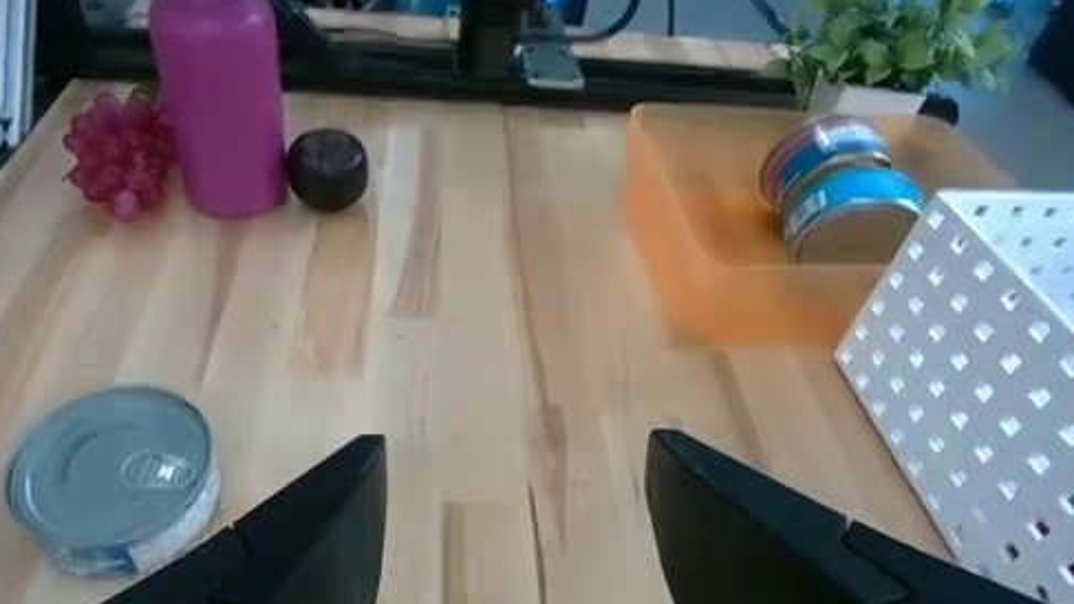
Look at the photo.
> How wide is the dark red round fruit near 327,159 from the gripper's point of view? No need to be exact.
The true width of the dark red round fruit near 327,159 is 0.05 m.
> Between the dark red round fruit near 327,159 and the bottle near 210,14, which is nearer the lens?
Comparing the bottle near 210,14 with the dark red round fruit near 327,159, the nearer to the camera is the bottle.
